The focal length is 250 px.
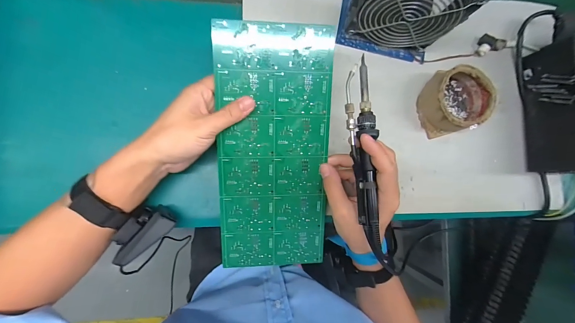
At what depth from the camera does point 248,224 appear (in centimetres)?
32.8

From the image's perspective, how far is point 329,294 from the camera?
1.283ft

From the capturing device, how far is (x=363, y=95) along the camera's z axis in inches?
11.37

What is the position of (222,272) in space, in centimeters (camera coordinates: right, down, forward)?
(-12.4, 21.4, 48.8)

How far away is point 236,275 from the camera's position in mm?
478

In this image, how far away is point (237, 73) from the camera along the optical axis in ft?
0.934

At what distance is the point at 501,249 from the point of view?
2.093 feet

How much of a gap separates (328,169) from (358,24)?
0.197m

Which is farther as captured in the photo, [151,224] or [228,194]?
[228,194]

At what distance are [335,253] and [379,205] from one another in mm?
118

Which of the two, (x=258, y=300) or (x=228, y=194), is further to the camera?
(x=258, y=300)

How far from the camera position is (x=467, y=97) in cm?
37.9

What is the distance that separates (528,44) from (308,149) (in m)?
0.386

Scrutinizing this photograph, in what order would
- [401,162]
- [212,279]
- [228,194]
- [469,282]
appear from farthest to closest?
[469,282] > [212,279] > [401,162] > [228,194]

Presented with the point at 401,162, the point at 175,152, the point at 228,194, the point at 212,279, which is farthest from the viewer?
the point at 212,279

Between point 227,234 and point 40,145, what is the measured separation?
25.9 centimetres

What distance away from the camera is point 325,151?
31.9 cm

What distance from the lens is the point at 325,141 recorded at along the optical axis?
12.39 inches

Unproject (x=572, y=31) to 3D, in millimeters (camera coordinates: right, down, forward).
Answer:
(382, -175, 340)

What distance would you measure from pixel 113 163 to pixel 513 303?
0.904 metres

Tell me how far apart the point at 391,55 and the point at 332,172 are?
0.683 ft

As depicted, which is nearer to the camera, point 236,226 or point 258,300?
point 236,226

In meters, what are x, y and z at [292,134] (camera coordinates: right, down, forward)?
(0.006, -0.033, 0.308)
